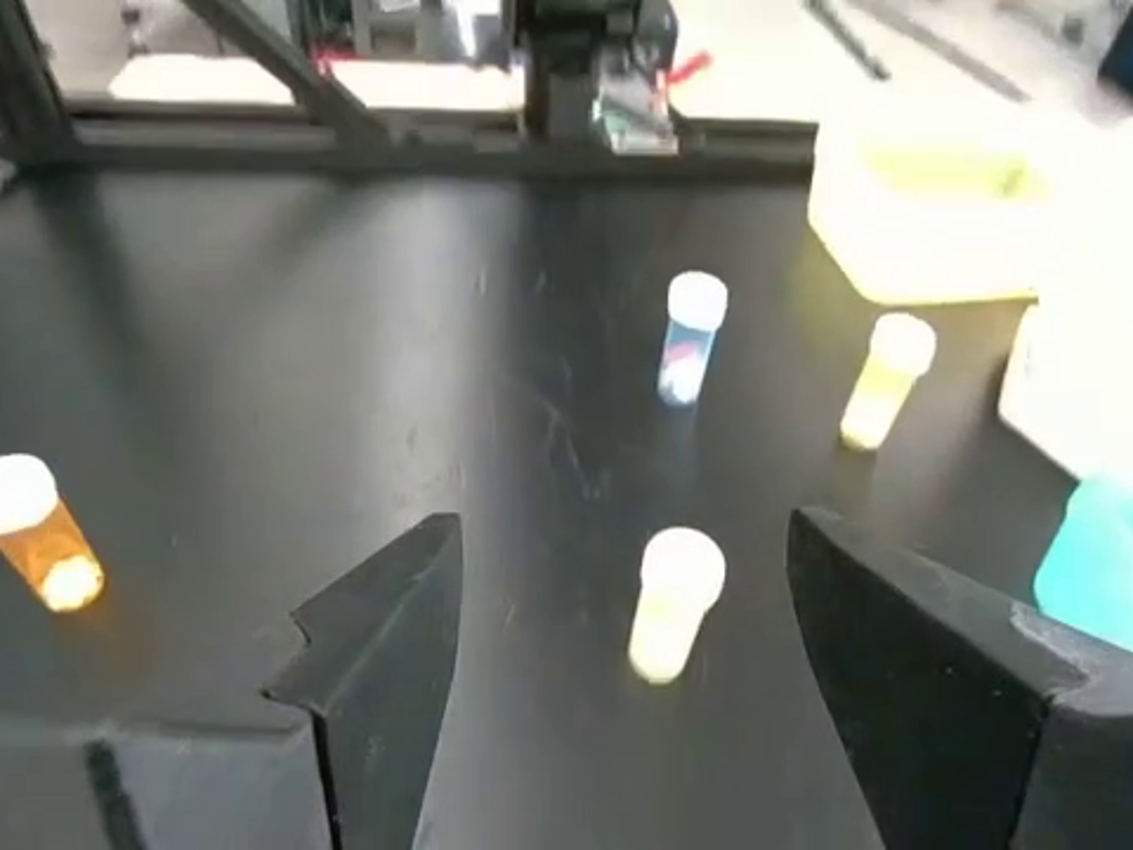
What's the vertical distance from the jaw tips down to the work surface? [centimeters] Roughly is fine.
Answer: I'd estimate 18 cm.
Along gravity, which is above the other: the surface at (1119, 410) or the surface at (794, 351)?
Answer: It's the surface at (1119, 410).
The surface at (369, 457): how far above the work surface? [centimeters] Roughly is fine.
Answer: Its height is 0 cm.
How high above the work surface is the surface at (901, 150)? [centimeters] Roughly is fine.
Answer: Its height is 4 cm.
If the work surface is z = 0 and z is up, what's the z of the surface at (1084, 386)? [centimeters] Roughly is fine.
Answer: It's 4 cm up.
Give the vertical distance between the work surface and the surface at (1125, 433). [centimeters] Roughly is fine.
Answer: It's 3 cm up.
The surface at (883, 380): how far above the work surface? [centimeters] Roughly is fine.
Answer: Its height is 4 cm.
